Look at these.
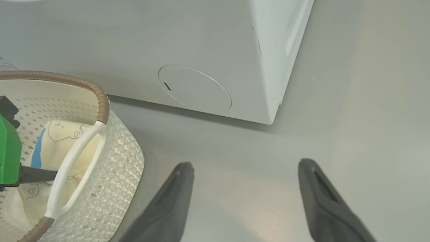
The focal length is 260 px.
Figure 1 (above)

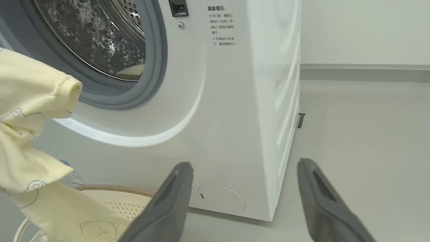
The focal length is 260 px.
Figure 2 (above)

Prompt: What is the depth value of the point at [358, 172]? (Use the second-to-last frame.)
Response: Approximately 341 mm.

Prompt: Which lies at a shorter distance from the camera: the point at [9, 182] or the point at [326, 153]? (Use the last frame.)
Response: It's the point at [9, 182].

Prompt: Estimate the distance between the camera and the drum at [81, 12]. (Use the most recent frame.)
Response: Close to 680 mm.

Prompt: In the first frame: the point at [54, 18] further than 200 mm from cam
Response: yes

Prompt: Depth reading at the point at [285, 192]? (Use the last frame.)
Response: It's 639 mm away.

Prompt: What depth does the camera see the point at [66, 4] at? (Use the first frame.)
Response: 311 mm or so.

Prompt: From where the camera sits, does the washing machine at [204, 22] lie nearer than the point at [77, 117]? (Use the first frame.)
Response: yes

